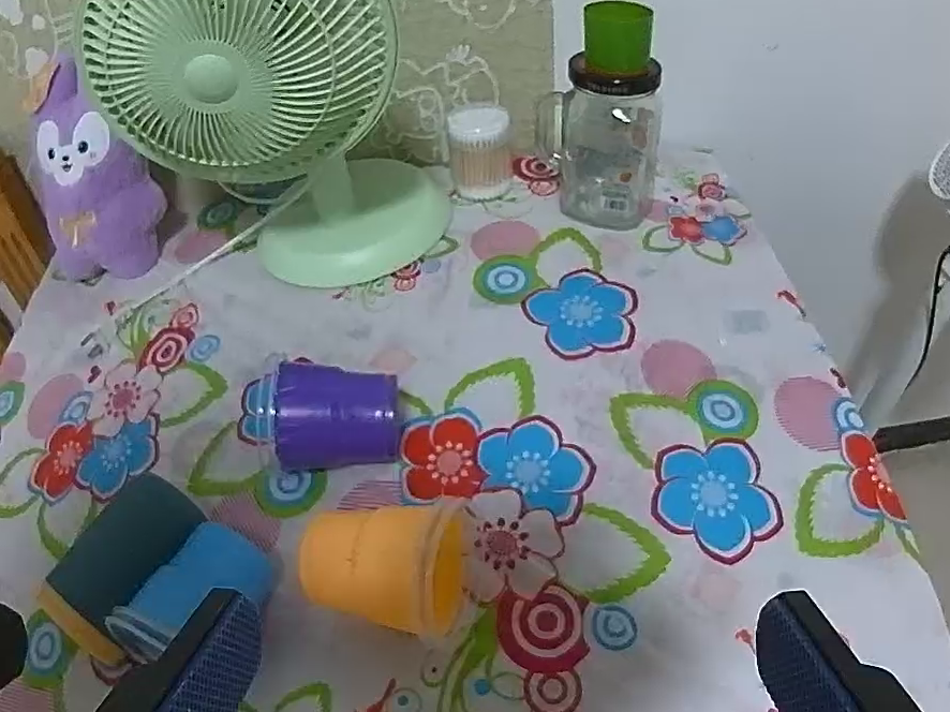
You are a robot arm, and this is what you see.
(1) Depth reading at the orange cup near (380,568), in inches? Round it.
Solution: Its depth is about 12 in.
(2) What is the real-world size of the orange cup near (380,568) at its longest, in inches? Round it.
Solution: 4 in or so.
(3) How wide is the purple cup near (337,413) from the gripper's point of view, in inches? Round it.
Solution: About 3 in, judging by the image.
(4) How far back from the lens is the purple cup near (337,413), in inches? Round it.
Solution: 15 in or so.
